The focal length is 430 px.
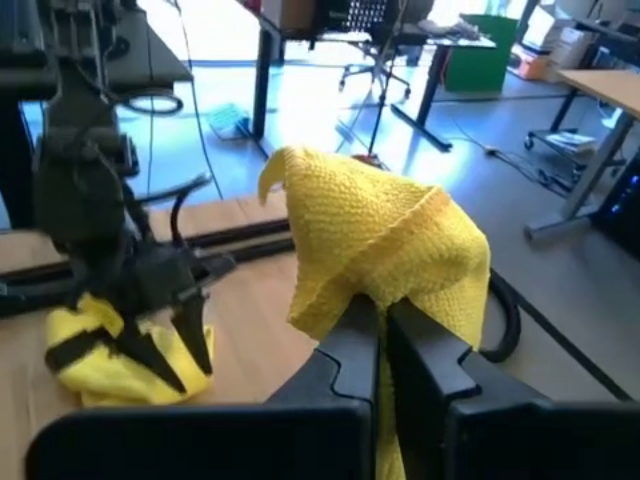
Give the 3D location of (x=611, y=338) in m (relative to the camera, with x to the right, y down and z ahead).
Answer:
(1.431, 0.482, 2.048)

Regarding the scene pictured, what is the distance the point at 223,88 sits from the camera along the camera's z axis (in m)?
3.529

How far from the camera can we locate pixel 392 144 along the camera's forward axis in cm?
330.7

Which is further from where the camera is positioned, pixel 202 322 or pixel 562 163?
pixel 562 163

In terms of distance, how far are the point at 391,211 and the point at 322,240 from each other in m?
0.019

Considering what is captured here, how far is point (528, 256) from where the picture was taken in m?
2.469

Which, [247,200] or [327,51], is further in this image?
[327,51]

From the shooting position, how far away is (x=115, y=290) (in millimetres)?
399

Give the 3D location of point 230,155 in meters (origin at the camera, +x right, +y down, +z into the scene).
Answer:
(-0.567, -0.536, 2.805)

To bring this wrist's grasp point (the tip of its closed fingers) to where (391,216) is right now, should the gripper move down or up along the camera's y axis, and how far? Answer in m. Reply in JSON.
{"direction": "up", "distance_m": 0.025}

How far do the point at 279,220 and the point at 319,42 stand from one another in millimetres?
1909

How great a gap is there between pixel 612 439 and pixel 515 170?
3656 mm

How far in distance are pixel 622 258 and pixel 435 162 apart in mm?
1377

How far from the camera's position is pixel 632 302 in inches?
90.06

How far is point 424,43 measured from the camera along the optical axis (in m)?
2.684

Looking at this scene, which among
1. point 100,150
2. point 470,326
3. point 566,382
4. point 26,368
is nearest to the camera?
point 470,326

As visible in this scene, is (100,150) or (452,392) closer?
(452,392)

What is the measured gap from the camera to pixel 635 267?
255.8 centimetres

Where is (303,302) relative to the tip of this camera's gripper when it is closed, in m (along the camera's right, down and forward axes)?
(-0.021, -0.003, 0.007)

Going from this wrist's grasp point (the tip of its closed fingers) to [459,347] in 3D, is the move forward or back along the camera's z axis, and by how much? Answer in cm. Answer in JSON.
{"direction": "back", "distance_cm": 3.3}

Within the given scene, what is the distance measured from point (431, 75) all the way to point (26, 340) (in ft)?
10.953

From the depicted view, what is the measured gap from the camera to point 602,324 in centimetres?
211.4

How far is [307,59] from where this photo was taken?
410.5 cm

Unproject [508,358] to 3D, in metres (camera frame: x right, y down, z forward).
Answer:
(0.818, 0.512, 1.840)

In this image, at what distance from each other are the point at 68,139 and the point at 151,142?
8.457 ft

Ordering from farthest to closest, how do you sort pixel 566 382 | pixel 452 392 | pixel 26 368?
pixel 566 382
pixel 26 368
pixel 452 392

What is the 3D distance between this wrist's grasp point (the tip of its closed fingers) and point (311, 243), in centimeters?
2.7
